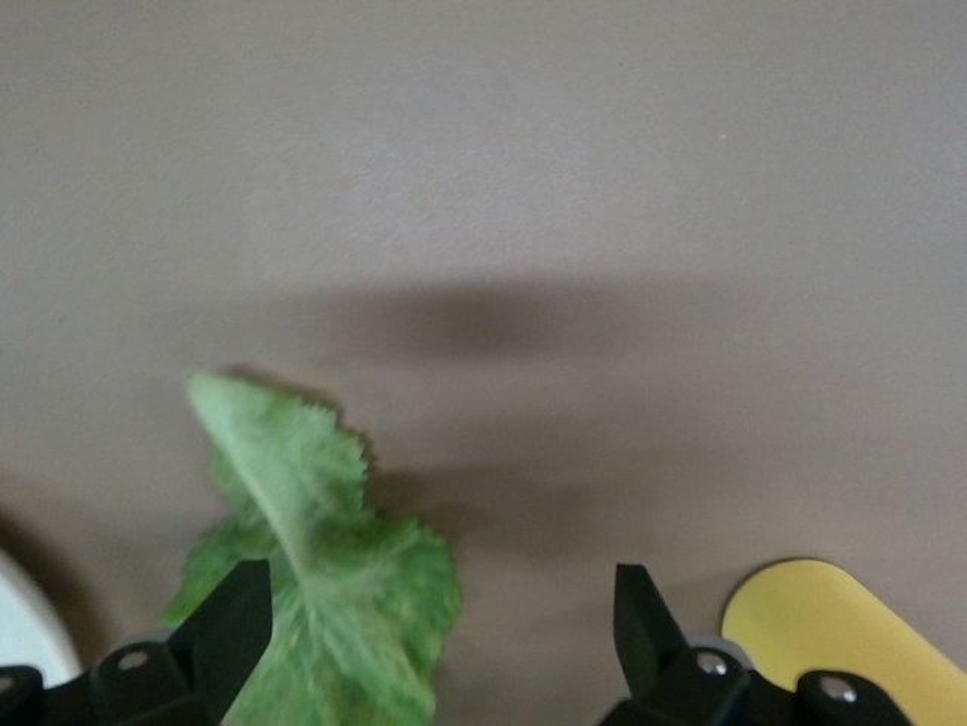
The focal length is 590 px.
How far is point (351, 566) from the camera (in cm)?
22.1
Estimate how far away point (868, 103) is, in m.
0.21
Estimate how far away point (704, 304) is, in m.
0.23
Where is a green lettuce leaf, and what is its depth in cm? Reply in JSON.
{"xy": [364, 581], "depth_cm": 23.0}
